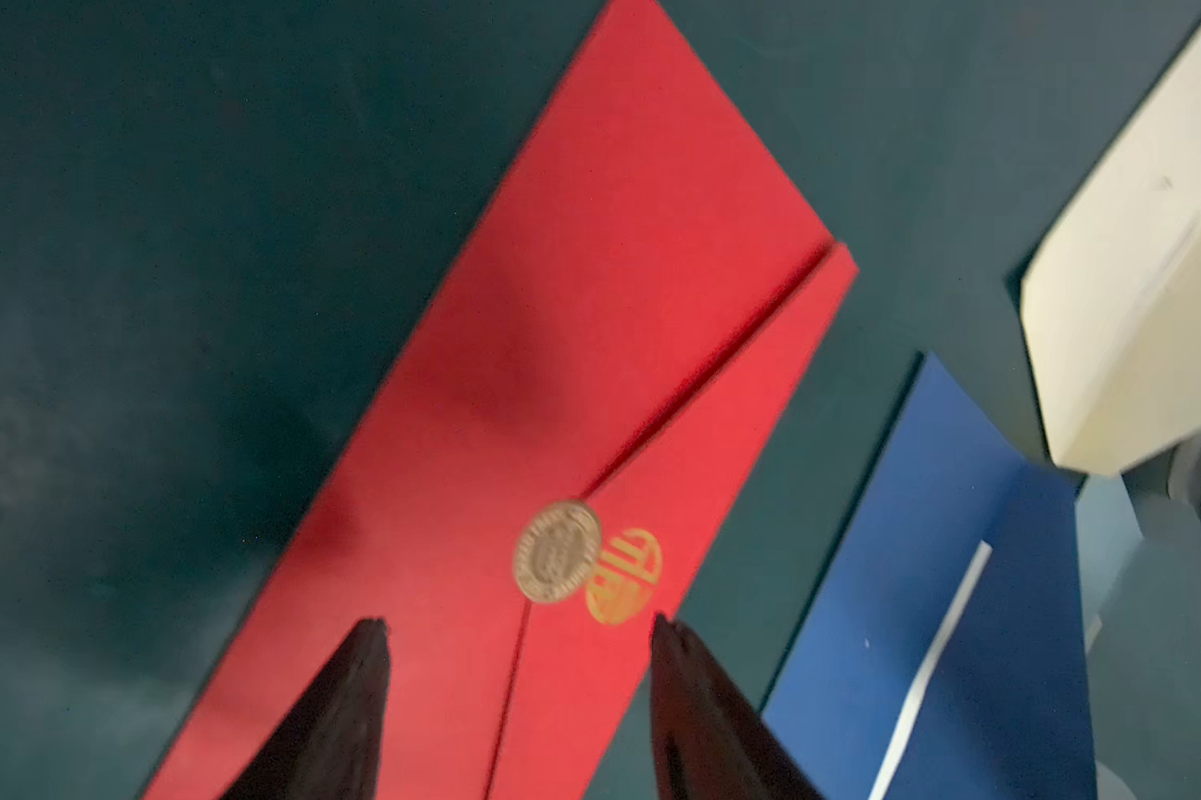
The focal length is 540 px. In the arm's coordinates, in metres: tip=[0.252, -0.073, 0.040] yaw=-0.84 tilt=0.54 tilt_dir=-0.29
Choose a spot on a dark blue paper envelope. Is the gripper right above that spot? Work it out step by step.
Dark blue paper envelope: pixel (926, 710)
Going straight down, the gripper lands at: (461, 559)
Error right in the image ≈ 0.211 m
Error up in the image ≈ -0.125 m
Image right, in the arm's axes = (cos(yaw), sin(yaw)) = (cos(-0.84), sin(-0.84)) = (0.667, -0.745)
Image up, in the arm's axes = (-sin(yaw), cos(yaw)) = (0.745, 0.667)
Move = error right × image right + error up × image up = 0.211 × (0.667, -0.745) + (-0.125) × (0.745, 0.667) = (0.048, -0.241) m
New position = tip + move = (0.252, -0.073) + (0.048, -0.241) = (0.300, -0.314) m
Length of the move = √(0.048² + (-0.241)²) = 0.246 m
Lined up (within 0.02 m)? 0.246 ≥ 0.02, so no
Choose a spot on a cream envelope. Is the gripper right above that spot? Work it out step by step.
Cream envelope: pixel (1161, 309)
Going straight down, the gripper lands at: (461, 559)
Error right in the image ≈ 0.386 m
Error up in the image ≈ 0.030 m
Image right, in the arm's axes = (cos(yaw), sin(yaw)) = (cos(-0.84), sin(-0.84)) = (0.667, -0.745)
Image up, in the arm's axes = (-sin(yaw), cos(yaw)) = (0.745, 0.667)
Move = error right × image right + error up × image up = 0.386 × (0.667, -0.745) + 0.030 × (0.745, 0.667) = (0.280, -0.268) m
New position = tip + move = (0.252, -0.073) + (0.280, -0.268) = (0.532, -0.341) m
Length of the move = √(0.280² + (-0.268)²) = 0.388 m
Lined up (within 0.02 m)? 0.388 ≥ 0.02, so no
